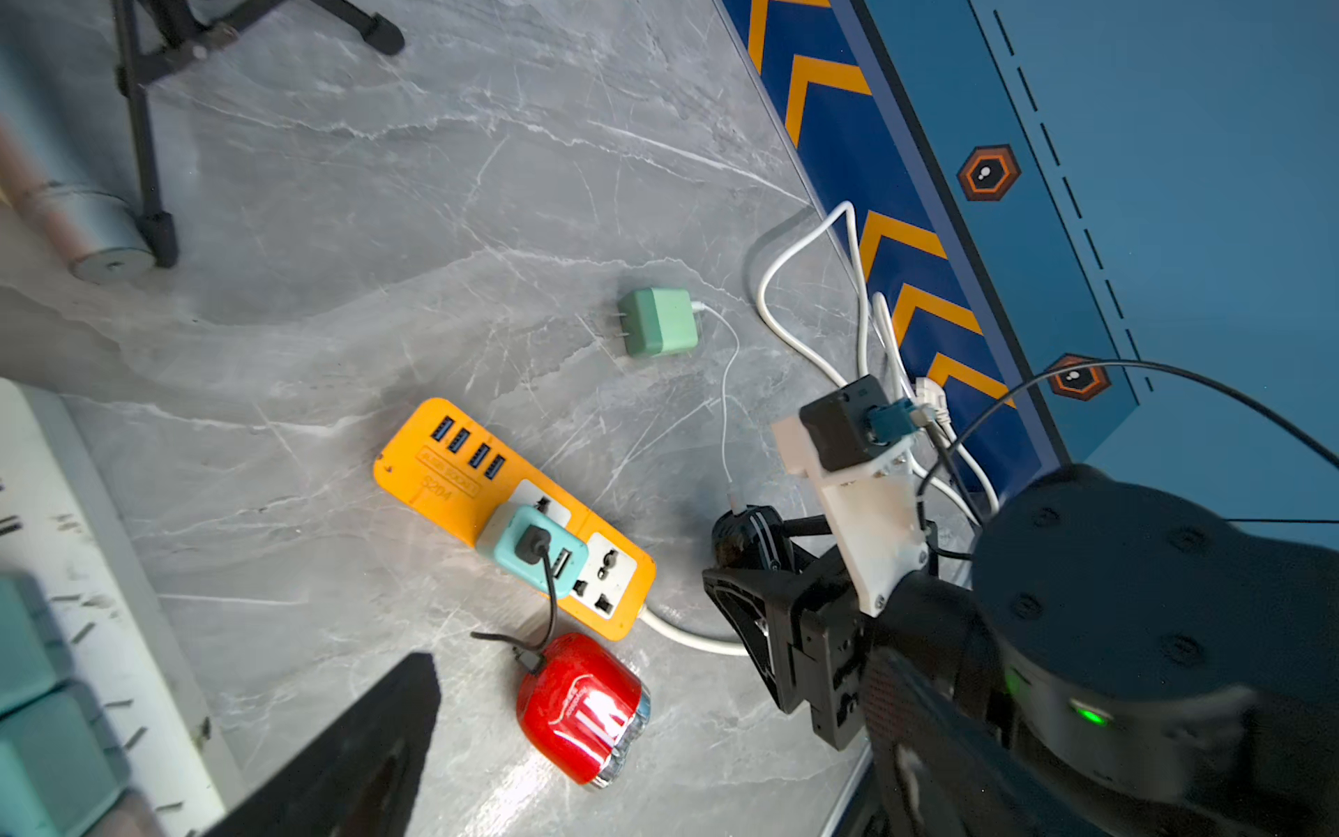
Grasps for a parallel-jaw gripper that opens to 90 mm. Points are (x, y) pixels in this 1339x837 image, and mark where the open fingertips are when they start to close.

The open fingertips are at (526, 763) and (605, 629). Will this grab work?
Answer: Yes

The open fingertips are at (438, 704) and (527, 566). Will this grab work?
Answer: No

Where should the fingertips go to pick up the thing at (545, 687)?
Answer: [[519, 764], [608, 626]]

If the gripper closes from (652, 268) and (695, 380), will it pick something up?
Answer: Yes

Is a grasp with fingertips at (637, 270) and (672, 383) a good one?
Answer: Yes

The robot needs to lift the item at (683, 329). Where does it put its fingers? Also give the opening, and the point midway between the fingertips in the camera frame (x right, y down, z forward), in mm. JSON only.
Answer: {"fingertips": [[600, 326], [704, 328]], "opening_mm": 86, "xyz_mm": [1, -57, 337]}

